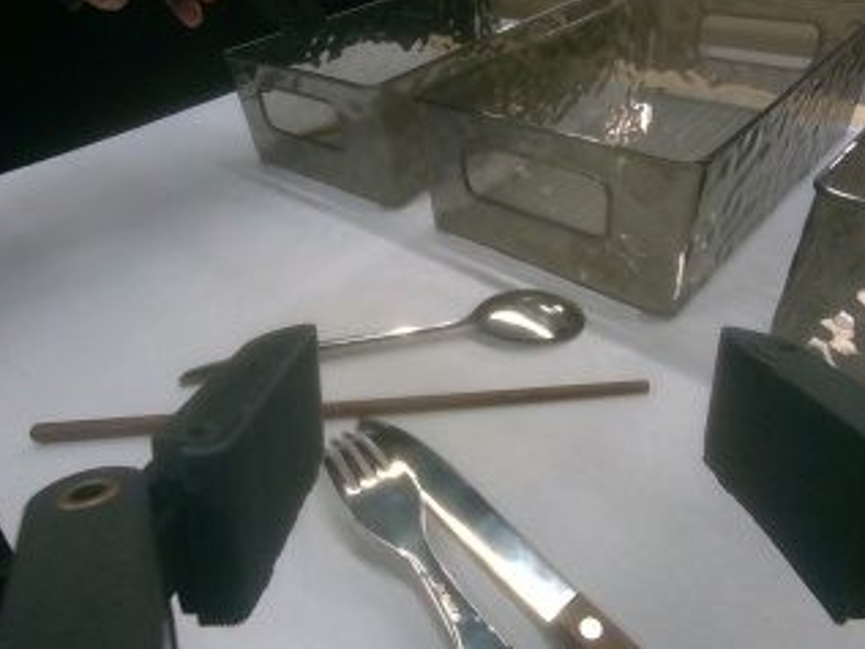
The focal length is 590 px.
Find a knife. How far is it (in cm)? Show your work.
Location: (476, 522)
Endpoints: (474, 558), (506, 525)
Size in the image = sqrt((506 - 474)^2 + (558 - 525)^2) = 46 px
True size ≈ 1.5 cm
Distance = focal length * true size / size in the image = 590 * 1.5 / 46 = 19.2 cm
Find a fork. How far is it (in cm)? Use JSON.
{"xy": [377, 492], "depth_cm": 19.5}
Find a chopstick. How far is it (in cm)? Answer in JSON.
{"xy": [110, 426], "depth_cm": 24.7}
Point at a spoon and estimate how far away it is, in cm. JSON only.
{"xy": [522, 314], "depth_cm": 28.1}
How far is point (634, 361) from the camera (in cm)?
25.2
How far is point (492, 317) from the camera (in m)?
0.280
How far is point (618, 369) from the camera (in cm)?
25.1
